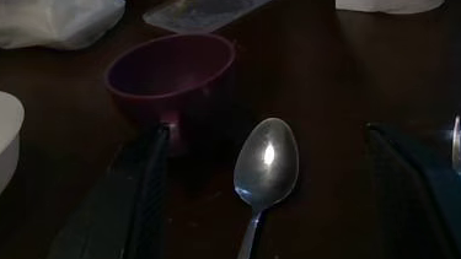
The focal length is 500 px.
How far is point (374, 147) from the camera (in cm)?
10.1
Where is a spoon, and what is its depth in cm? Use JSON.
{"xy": [266, 170], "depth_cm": 30.2}
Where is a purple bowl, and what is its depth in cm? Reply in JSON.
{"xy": [172, 81], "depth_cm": 39.9}
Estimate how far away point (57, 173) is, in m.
0.373
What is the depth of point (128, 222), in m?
0.075
